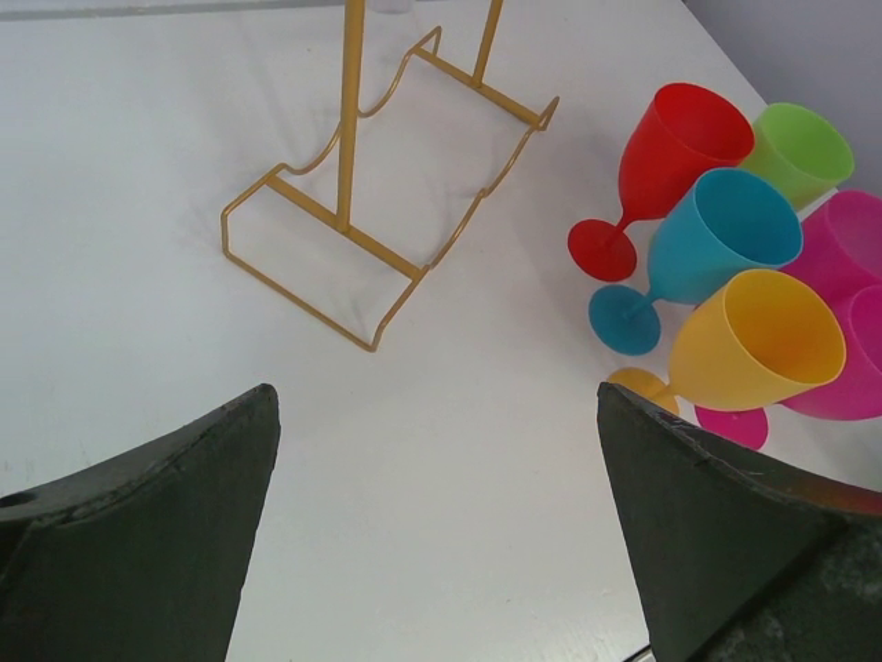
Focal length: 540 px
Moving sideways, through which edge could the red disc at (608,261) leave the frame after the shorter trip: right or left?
right
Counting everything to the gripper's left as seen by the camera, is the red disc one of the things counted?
no
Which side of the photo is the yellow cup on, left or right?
right
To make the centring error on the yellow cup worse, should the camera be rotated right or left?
left
